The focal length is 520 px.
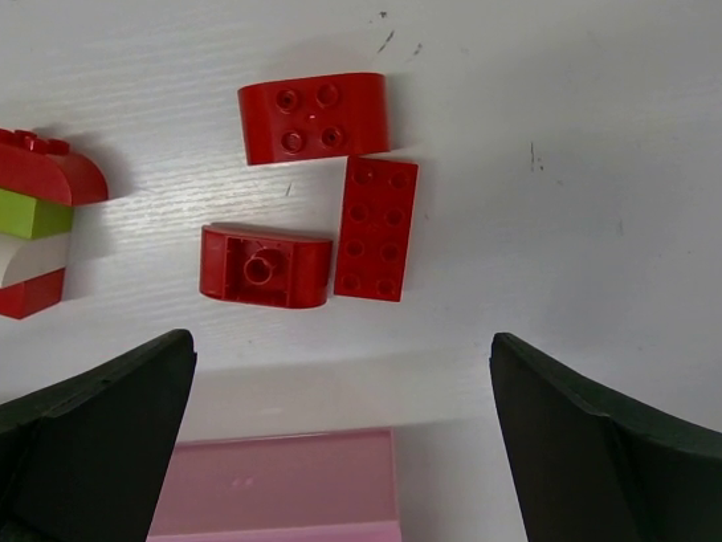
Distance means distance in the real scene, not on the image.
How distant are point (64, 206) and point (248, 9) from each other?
0.126 meters

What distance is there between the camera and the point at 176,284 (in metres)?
0.262

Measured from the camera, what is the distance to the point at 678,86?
234 mm

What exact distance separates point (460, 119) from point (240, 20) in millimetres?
110

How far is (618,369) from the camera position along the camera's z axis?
26.4cm

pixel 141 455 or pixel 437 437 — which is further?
pixel 437 437

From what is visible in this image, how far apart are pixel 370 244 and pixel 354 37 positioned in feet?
0.307

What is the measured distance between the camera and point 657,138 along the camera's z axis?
0.239 meters

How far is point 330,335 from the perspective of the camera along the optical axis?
0.871ft

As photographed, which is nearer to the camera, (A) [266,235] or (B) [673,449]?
(B) [673,449]

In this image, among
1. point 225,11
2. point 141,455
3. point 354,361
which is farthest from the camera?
point 354,361

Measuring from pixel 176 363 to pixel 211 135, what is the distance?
0.465 ft

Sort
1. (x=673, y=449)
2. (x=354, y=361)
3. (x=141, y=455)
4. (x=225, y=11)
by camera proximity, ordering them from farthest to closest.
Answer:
(x=354, y=361), (x=225, y=11), (x=141, y=455), (x=673, y=449)

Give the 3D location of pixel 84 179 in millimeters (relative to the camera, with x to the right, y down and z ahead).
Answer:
(-127, -42, 236)

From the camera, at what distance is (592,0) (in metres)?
0.228

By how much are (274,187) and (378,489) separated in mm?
146

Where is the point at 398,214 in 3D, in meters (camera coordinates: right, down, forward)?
(0.016, -0.025, 0.231)

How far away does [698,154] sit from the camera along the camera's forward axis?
240 millimetres

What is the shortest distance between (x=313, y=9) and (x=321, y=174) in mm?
73

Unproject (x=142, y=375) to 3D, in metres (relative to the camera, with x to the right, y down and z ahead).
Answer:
(-0.049, 0.023, 0.116)

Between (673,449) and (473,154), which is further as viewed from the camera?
(473,154)

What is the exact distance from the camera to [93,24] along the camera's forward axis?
237 mm

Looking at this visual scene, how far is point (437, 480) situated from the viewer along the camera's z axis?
281 millimetres
